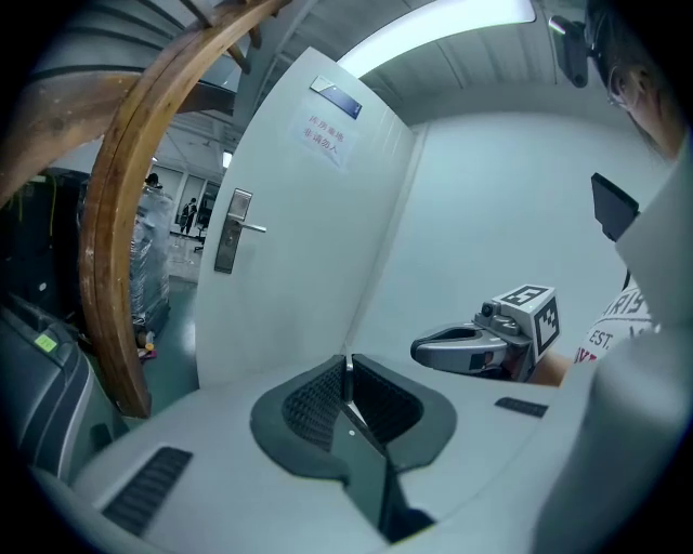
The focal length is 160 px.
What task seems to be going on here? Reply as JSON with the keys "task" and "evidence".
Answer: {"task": "Possibly opening or closing a door with a hand-held gripper", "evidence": "A gripper is in front of a door that stands open, and a person on the right is holding a second device with black-and-white square markers"}
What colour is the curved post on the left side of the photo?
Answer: Brown
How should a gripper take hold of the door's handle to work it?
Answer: Grip the lever near its free end and press down
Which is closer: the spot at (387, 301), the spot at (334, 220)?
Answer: the spot at (334, 220)
